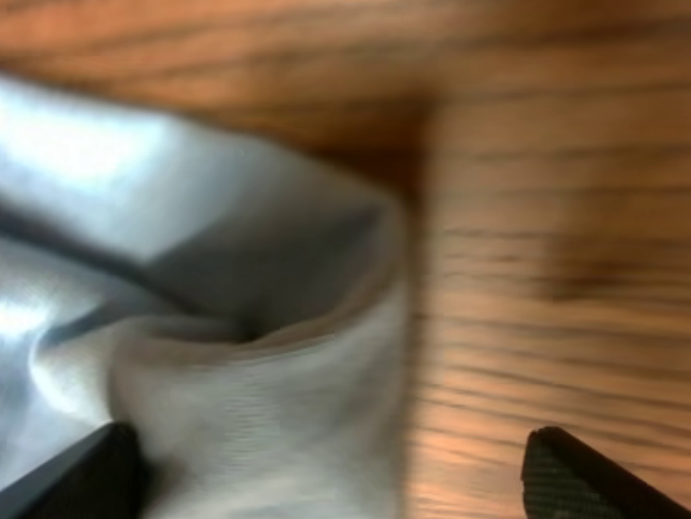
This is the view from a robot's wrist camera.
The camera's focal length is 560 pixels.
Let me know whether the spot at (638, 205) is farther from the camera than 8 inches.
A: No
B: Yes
A
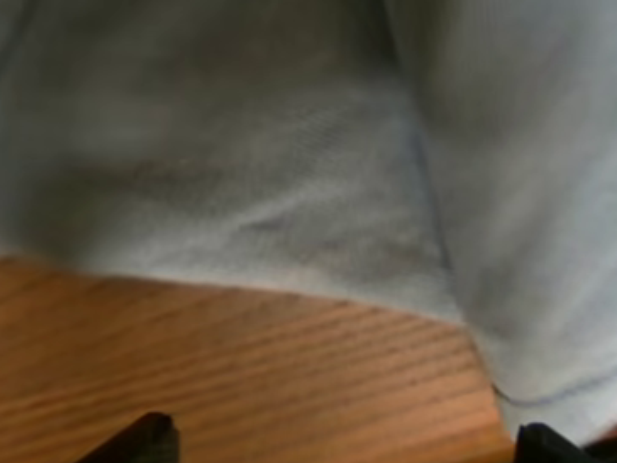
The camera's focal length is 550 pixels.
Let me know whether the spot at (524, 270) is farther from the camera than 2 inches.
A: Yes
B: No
A
